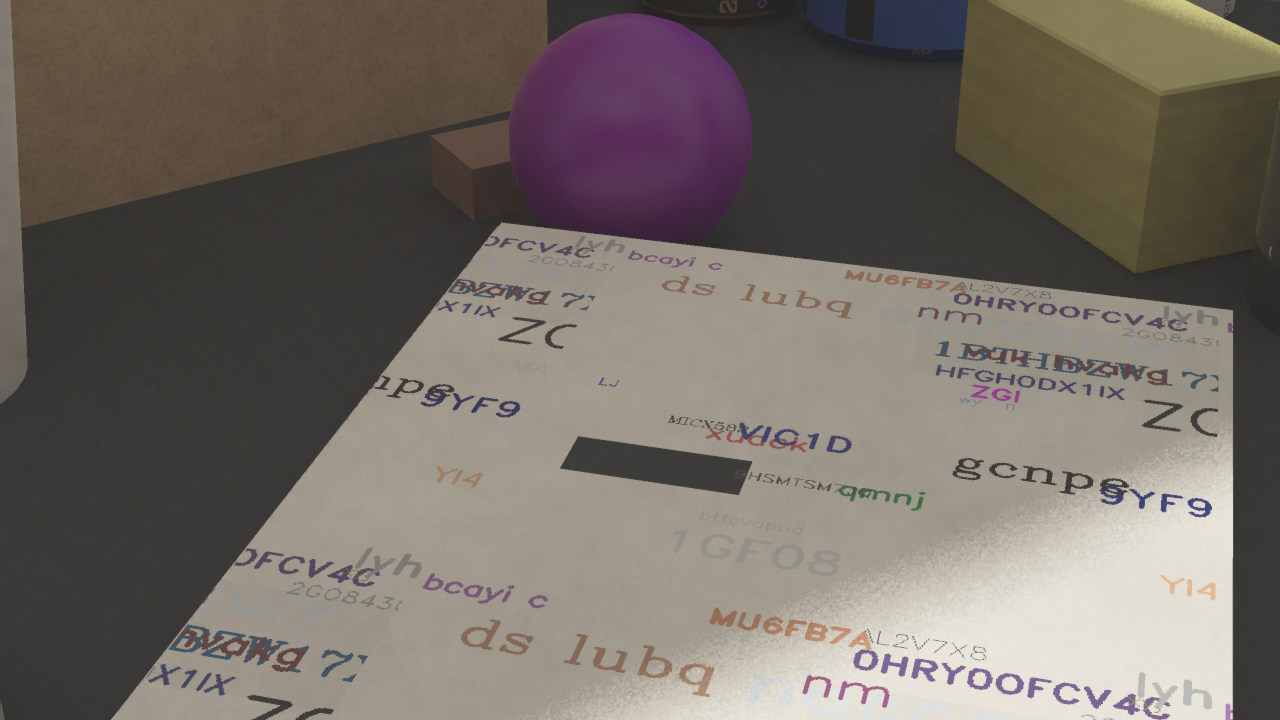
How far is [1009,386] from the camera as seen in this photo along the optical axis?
1.207ft

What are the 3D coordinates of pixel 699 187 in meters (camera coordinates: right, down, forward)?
(0.013, -0.038, 0.433)

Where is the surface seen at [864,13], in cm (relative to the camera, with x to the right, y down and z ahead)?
(6.6, -10.2, 57.1)

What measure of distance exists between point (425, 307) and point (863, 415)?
0.12 meters

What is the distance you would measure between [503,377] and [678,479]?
4.8 centimetres

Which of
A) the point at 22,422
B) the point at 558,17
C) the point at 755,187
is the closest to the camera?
the point at 22,422

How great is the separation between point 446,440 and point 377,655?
0.06m

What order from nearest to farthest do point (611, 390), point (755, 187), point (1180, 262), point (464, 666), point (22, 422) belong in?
point (464, 666)
point (611, 390)
point (22, 422)
point (1180, 262)
point (755, 187)

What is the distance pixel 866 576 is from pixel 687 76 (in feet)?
0.51

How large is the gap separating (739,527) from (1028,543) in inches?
1.89

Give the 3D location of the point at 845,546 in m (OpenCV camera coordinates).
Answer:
(0.034, 0.031, 0.321)

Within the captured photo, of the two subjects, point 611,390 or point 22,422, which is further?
point 22,422

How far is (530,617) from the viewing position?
0.30m

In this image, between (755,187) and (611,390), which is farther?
(755,187)

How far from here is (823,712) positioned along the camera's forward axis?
0.931 feet

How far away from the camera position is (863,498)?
13.14 inches

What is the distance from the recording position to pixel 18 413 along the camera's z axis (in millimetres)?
397

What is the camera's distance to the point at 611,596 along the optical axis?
1.012 ft

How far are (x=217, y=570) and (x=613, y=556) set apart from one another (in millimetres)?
78

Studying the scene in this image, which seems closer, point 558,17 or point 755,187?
point 755,187

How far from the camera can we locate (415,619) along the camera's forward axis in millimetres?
303

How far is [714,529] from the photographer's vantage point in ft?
1.07

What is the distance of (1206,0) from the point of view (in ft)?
1.94
